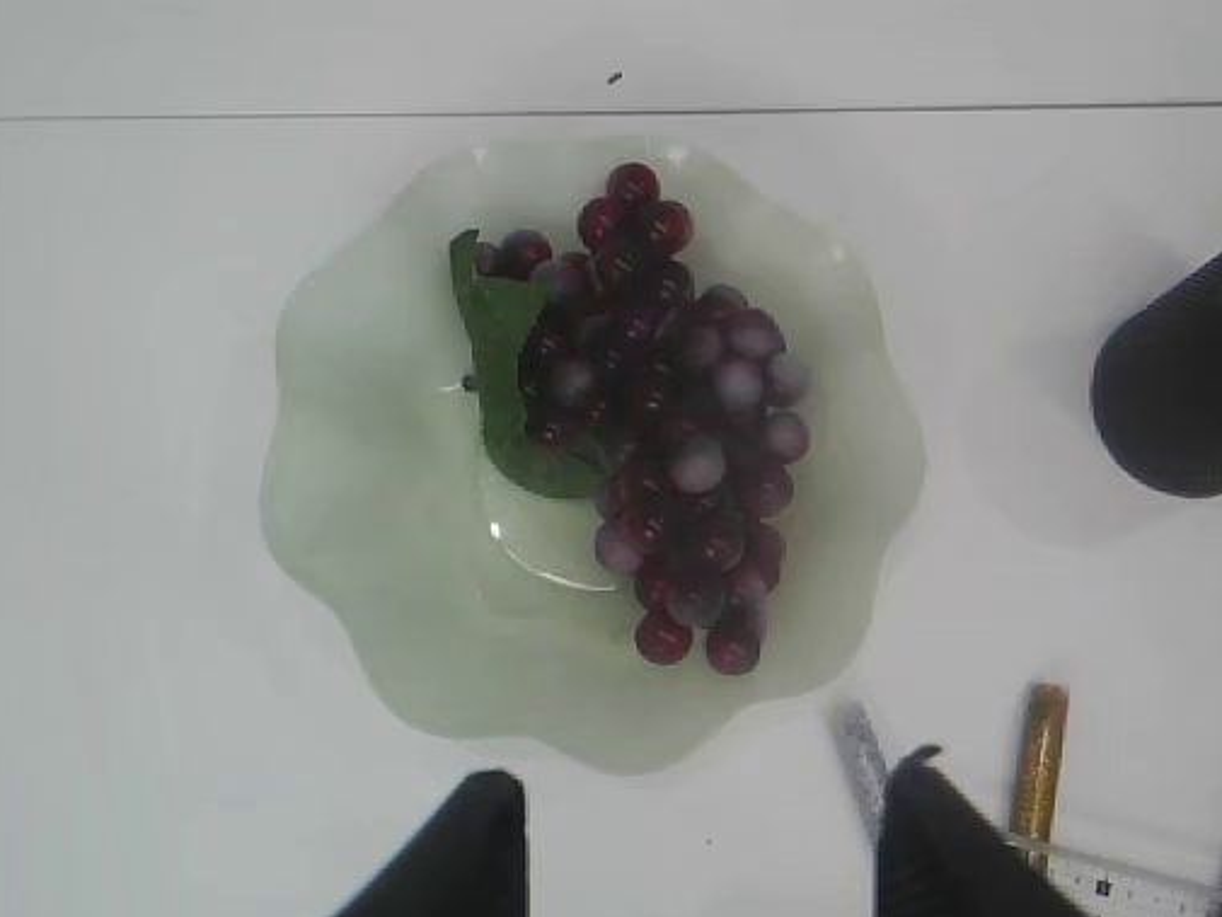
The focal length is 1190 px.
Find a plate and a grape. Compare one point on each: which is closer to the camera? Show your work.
Plate: pixel (470, 598), depth ≈ 42.7 cm
Grape: pixel (664, 642), depth ≈ 37.4 cm
Comparison: 37.4 < 42.7
Closer: grape
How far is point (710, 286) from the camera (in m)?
0.419
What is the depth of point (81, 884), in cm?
40.9
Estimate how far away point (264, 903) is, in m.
0.413
